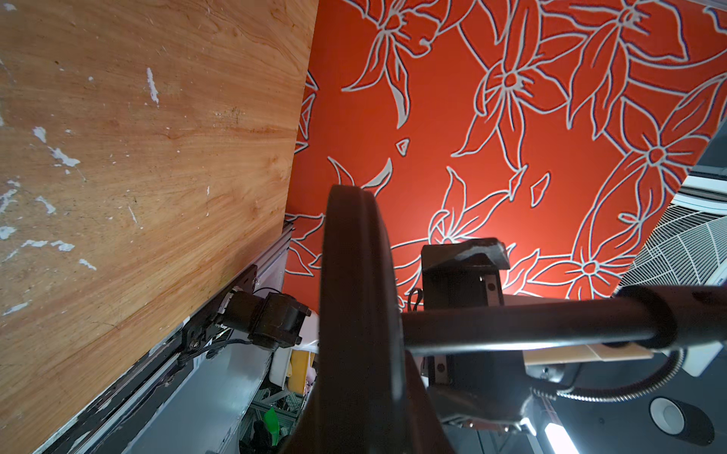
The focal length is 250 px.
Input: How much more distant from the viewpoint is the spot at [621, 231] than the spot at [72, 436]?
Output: My estimate is 403 millimetres.
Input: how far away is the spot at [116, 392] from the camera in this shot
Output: Roughly 292 millimetres.
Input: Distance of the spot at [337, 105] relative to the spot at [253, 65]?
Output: 305 millimetres or so.
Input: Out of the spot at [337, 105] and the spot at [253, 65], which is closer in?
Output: The spot at [253, 65] is closest.
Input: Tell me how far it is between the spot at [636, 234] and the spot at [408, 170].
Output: Just about 604 millimetres.
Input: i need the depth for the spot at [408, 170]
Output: 679 millimetres from the camera.
